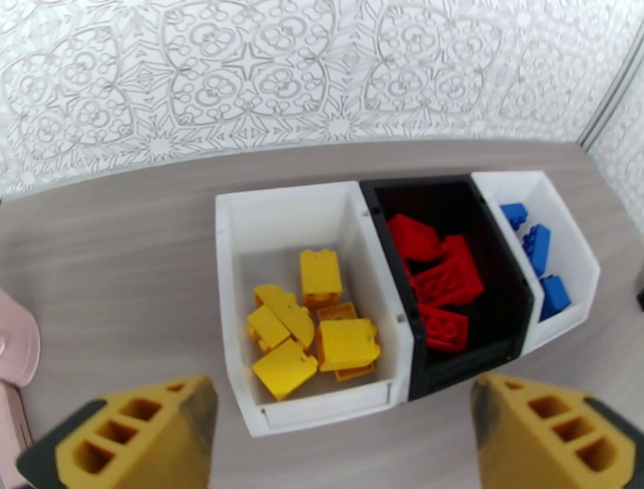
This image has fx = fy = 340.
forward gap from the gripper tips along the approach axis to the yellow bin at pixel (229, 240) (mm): 149
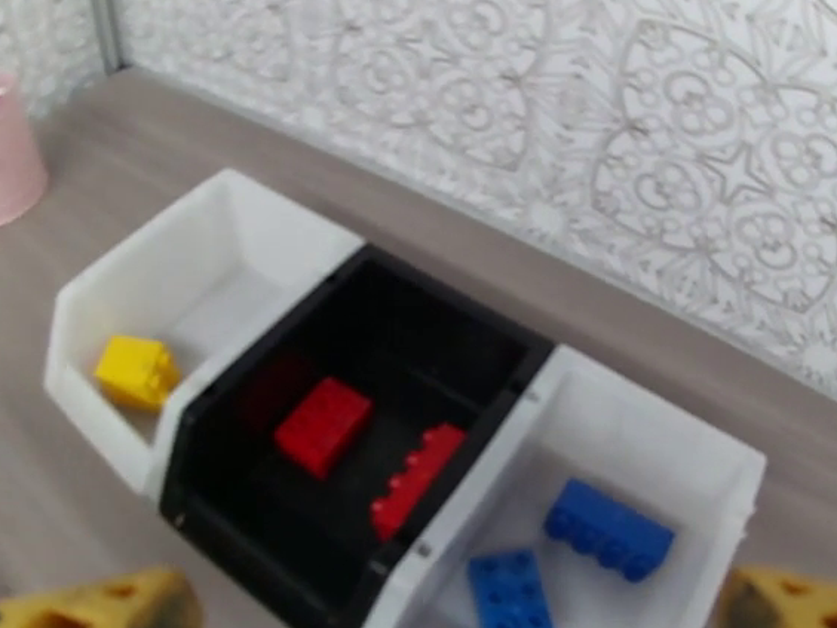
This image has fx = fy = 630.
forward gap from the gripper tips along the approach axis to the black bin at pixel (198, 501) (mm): 134
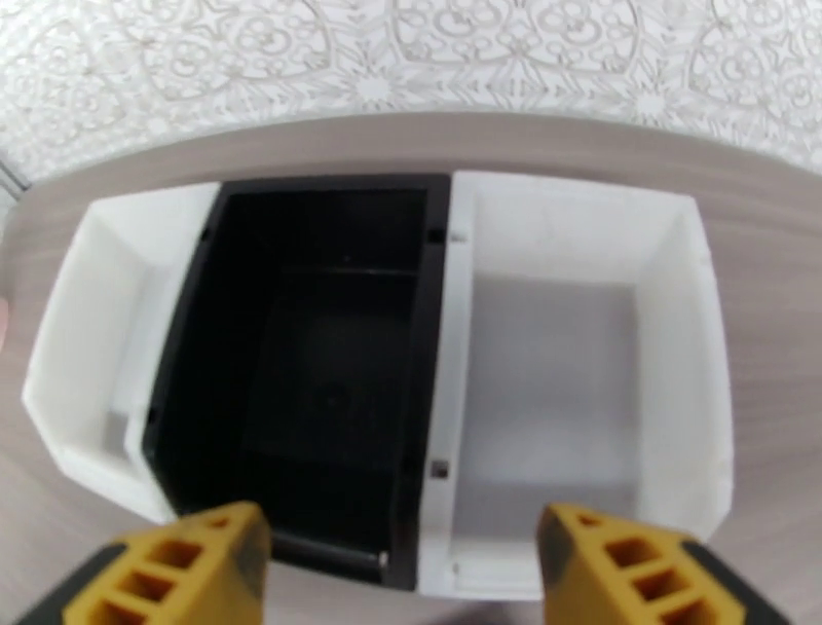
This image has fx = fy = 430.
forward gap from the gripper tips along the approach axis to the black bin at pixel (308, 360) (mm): 143
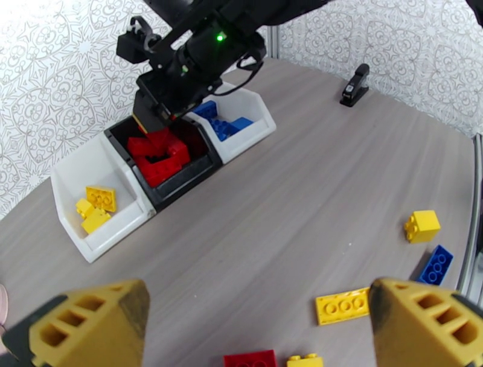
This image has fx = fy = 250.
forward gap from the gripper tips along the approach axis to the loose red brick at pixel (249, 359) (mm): 28
